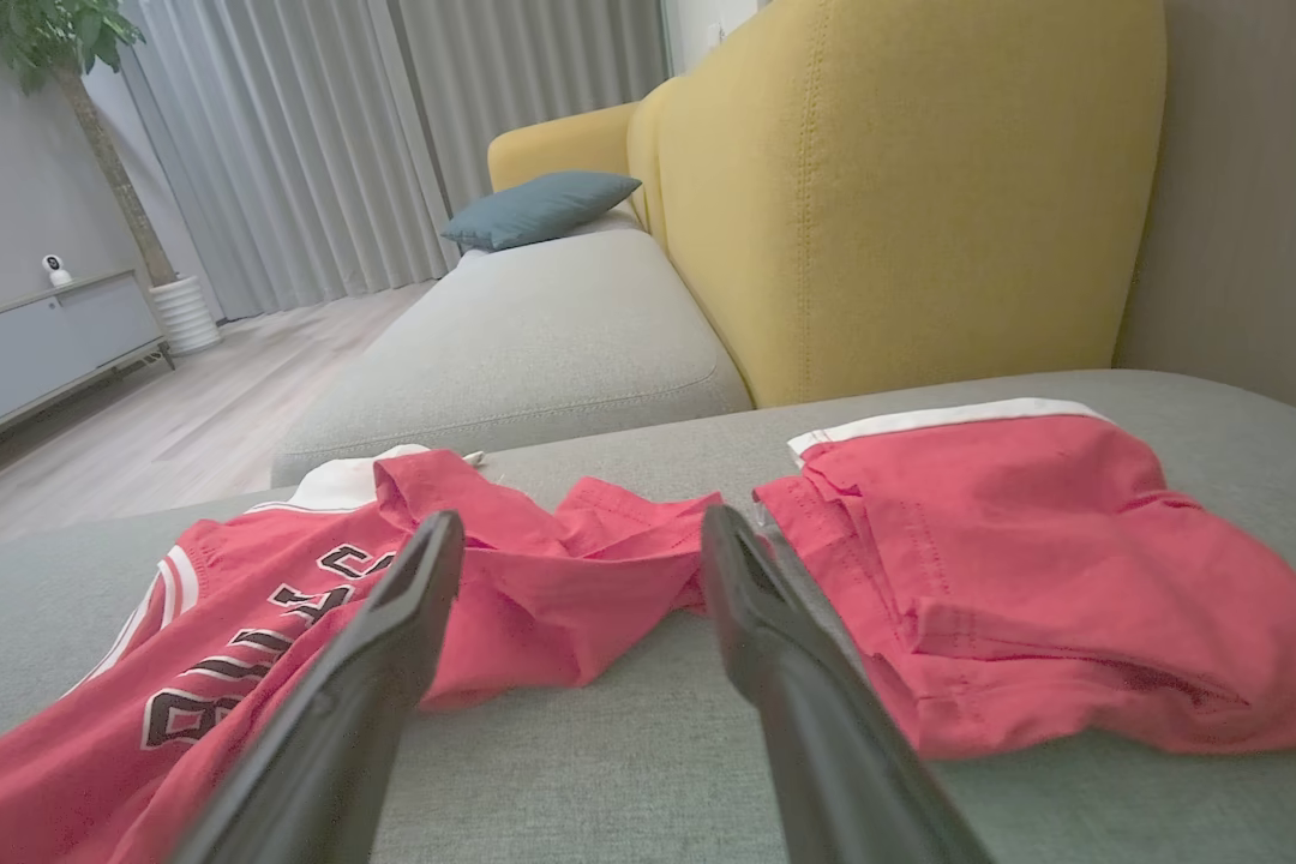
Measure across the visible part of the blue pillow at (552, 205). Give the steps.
Physical size ≈ 54.3 cm
Edges: (455, 241), (629, 177)
Apparent size = √((629 − 455)² + (241 − 177)²) = 185 px
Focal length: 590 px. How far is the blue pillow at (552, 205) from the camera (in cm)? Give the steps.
Depth = focal length × physical size ÷ apparent size = 590 × 54.3 ÷ 185 = 173.2 cm
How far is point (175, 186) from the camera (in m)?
3.507
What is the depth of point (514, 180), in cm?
272.7
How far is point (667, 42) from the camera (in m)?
3.009
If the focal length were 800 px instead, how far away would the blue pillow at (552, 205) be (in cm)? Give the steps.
Depth = focal length × physical size ÷ apparent size = 800 × 54.3 ÷ 185 = 234.8 cm
